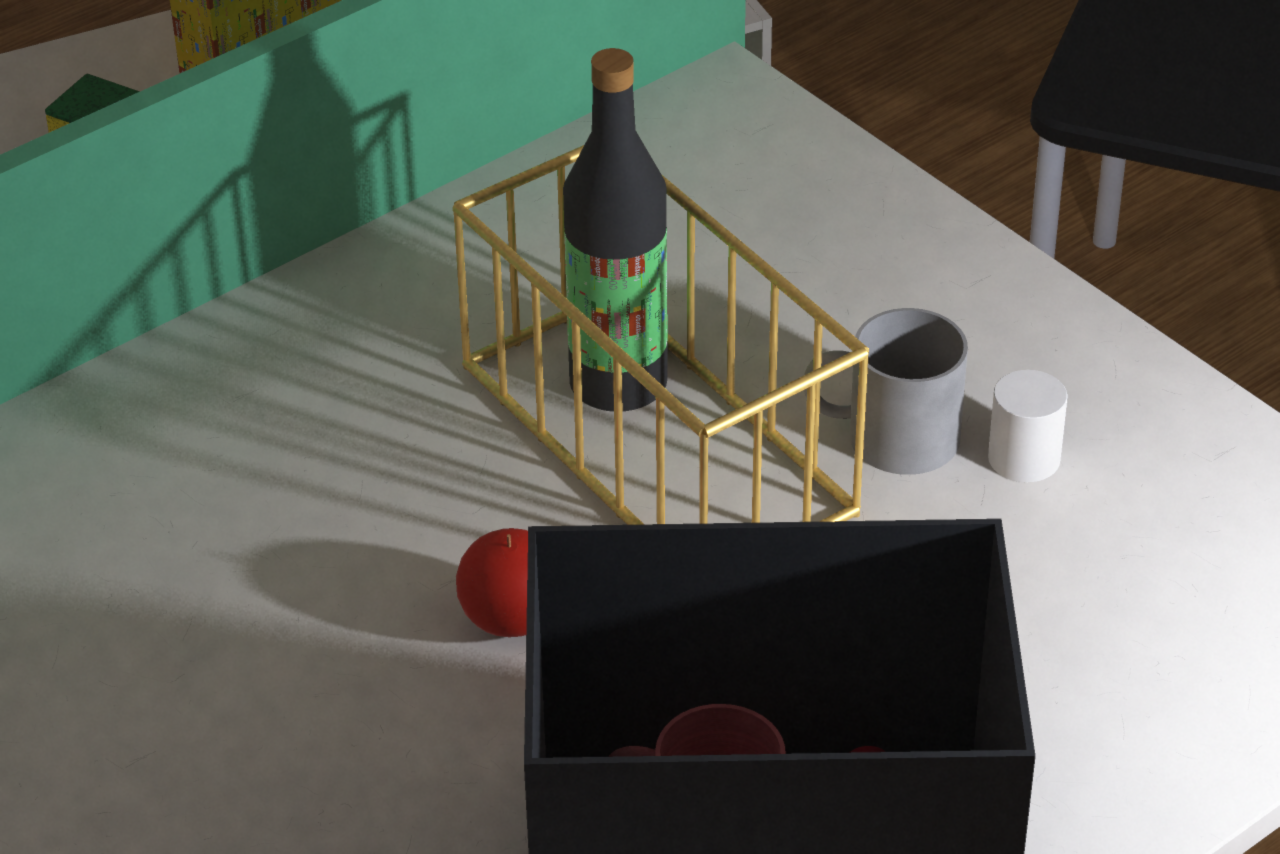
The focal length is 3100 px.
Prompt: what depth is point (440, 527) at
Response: Approx. 2.28m.

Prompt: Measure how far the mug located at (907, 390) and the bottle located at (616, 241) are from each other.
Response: Approx. 0.24m.

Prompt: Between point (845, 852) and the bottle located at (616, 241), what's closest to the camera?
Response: Point (845, 852).

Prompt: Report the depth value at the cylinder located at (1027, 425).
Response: Approx. 2.27m.

